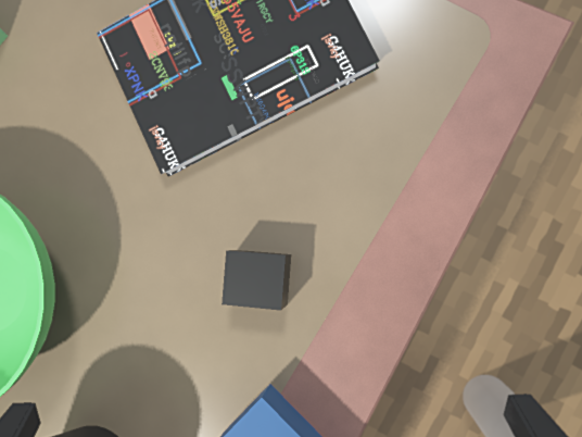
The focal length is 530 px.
Input: From this vantage point, how far off is the book at <235, 54>? Reply in plain English.
Output: The book at <235, 54> has a depth from the camera of 37.0 cm.
Input: Can you tell how far the block at <256, 279> is from the camera? Reply in plain English.
Output: The distance from the camera to the block at <256, 279> is 34.4 cm.
Input: please estimate depth for point <522, 157>
Reply in plain English.
Output: The z-distance from the camera to point <522, 157> is 109.1 cm.
Input: Estimate, in the real 3D scene, the distance from the block at <256, 279> to point <303, 66>. Reply in plain English.
Output: Measured in 3D, the distance from the block at <256, 279> to point <303, 66> is 14.9 cm.
Input: Along the viewing direction, how far away is point <517, 225>? Reply in plain English.
Output: The distance between the lens and point <517, 225> is 108.5 cm.
Input: Camera-to-point <420, 263> range? Reply in plain English.
Output: From where the picture was taken, point <420, 263> is about 36.4 cm away.
Input: Point <103, 154> is how far from the camera? Reply in plain English.
Output: Judging by eye, point <103, 154> is 39.6 cm from the camera.
